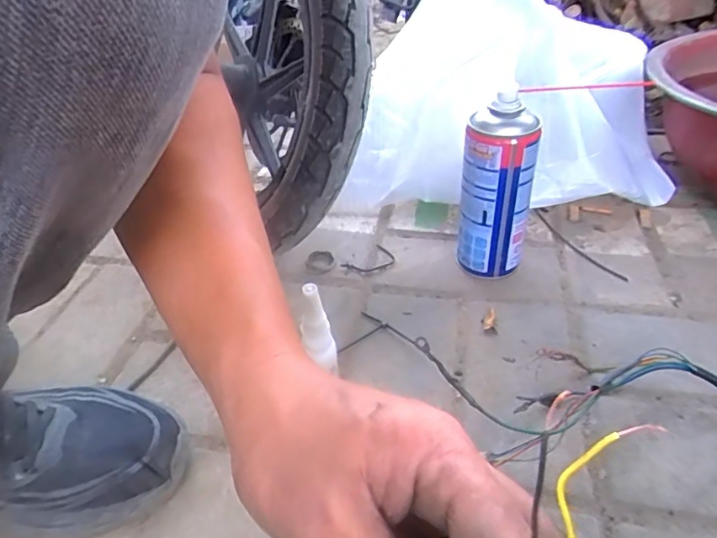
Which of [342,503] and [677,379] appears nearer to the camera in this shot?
[342,503]

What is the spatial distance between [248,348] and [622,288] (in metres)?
0.422

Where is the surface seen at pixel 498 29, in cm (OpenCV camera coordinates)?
(16.9, -28.9, 62.9)

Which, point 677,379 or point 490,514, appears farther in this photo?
point 677,379

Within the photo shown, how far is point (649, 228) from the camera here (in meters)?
0.578

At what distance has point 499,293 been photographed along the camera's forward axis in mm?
517

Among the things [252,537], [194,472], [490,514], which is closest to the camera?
[490,514]

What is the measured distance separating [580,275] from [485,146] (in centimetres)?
17.8

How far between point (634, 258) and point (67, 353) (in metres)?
0.567

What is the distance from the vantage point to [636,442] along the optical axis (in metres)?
0.371

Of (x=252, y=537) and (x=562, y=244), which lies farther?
(x=562, y=244)

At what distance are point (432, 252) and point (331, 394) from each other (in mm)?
411

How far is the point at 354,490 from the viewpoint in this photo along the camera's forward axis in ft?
0.532

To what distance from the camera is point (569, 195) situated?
591 millimetres

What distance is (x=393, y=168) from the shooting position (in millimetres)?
636

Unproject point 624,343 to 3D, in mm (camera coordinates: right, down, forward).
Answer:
(225, 63, 441)

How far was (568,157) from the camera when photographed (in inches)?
24.19

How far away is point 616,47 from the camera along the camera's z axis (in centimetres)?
68.5

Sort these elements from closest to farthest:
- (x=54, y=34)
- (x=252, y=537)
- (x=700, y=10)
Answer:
(x=54, y=34) → (x=252, y=537) → (x=700, y=10)

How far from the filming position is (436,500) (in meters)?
0.159

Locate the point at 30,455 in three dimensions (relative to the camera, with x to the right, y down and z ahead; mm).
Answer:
(-205, 117, 326)

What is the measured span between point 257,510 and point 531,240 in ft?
1.586

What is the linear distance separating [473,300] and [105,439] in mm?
333
